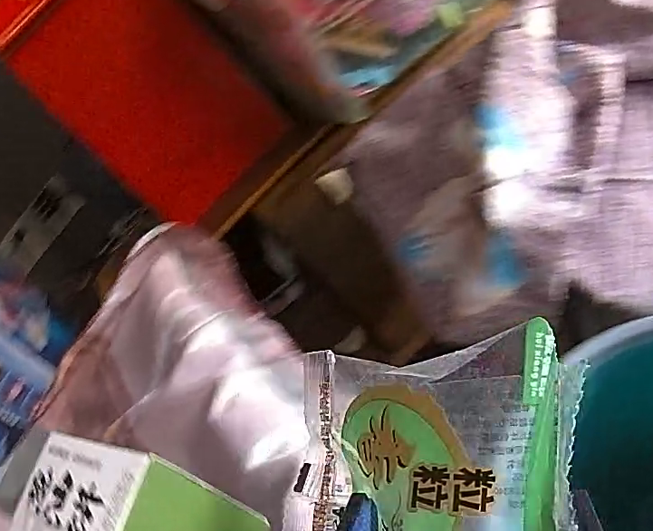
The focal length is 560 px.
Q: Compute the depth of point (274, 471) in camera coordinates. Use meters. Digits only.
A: 0.328
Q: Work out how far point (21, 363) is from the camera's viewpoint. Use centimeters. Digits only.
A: 62.4
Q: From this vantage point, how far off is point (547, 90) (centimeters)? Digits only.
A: 38.6
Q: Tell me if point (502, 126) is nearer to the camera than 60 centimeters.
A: yes
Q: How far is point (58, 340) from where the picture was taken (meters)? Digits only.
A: 0.731
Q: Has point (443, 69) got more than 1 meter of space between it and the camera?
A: no
